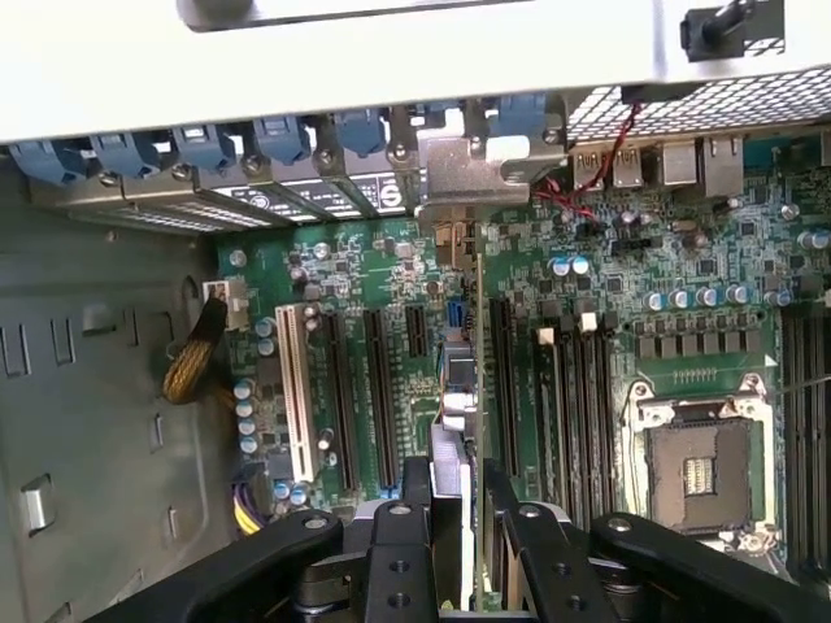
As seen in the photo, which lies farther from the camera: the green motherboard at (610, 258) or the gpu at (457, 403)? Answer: The green motherboard, by depth.
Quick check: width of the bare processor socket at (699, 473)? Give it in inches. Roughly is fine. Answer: Roughly 2in.
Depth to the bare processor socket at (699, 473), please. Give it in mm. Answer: Depth: 256mm.
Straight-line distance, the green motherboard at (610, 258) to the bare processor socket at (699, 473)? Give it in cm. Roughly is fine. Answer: approx 12cm
